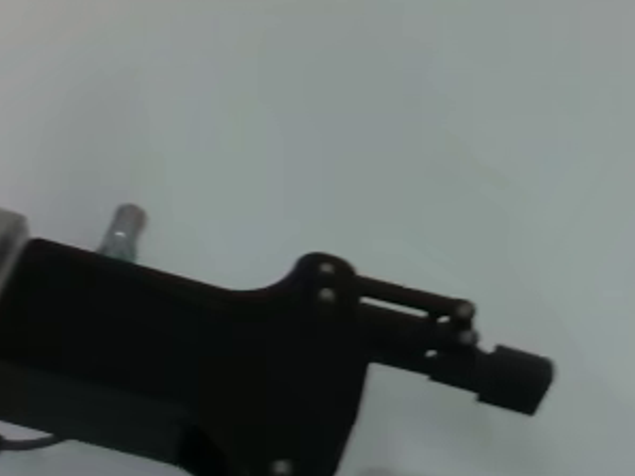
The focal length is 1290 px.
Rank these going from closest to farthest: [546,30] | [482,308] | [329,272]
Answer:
1. [329,272]
2. [482,308]
3. [546,30]

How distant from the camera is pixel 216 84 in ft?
1.94

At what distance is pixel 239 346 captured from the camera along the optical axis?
1.054 feet

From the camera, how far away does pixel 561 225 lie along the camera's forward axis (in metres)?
0.52

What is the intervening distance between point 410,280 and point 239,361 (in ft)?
0.59

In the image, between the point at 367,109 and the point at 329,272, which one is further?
the point at 367,109

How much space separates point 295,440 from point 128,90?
30.8 cm

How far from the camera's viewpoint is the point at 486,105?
0.59 meters

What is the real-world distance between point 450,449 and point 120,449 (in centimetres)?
14.1

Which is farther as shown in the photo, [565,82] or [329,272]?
[565,82]

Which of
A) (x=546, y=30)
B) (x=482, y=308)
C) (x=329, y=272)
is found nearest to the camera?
(x=329, y=272)

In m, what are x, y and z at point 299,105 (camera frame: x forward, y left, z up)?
(0.581, 0.008, 0.059)

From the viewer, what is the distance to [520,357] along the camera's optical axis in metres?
0.37

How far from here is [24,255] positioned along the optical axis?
321mm

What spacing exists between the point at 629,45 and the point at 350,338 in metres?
0.36

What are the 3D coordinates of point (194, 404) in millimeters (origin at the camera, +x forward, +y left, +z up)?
(305, 29, -39)

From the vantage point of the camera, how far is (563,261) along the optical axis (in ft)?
1.65

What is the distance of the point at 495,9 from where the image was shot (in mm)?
666

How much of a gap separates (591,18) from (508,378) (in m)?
0.35

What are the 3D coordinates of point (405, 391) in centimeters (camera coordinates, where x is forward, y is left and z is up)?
(44.1, -3.0, -5.3)

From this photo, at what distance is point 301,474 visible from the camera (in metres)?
0.30

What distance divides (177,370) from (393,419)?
0.14m
